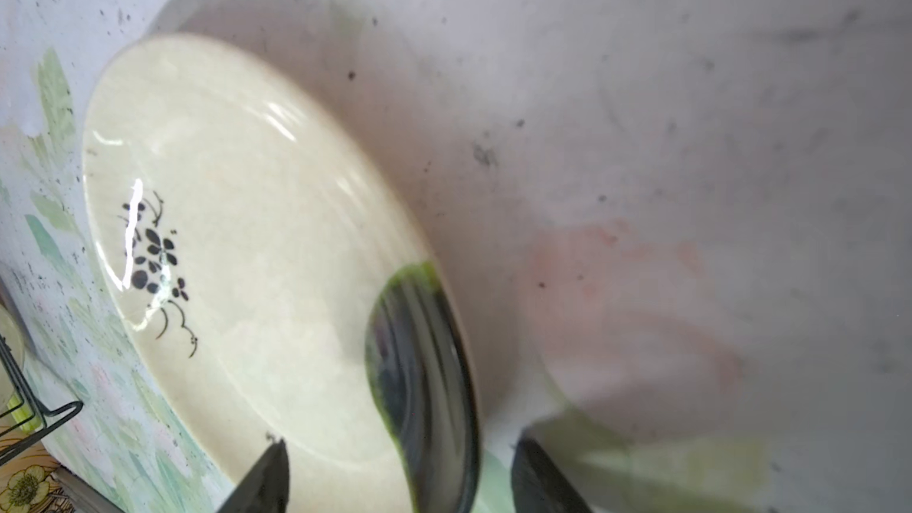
(1) Fingertips to the cream plate at pixel (257, 233), what's the distance?
A) 12.8 centimetres
B) 7.0 centimetres
Solution: B)
